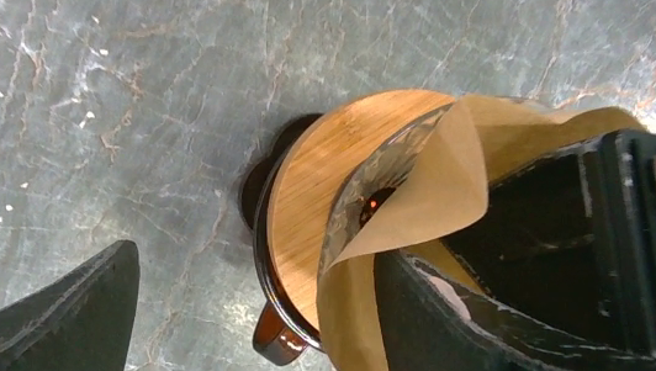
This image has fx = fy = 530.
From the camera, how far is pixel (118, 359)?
12.2 centimeters
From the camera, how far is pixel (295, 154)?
18.4 centimeters
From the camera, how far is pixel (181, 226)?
27.1 centimeters
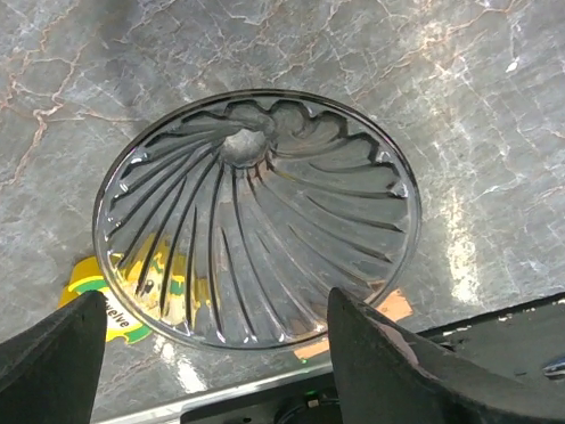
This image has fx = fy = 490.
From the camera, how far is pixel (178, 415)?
35.2 centimeters
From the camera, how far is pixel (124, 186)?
23.0 centimeters
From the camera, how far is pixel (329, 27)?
21.3 centimeters
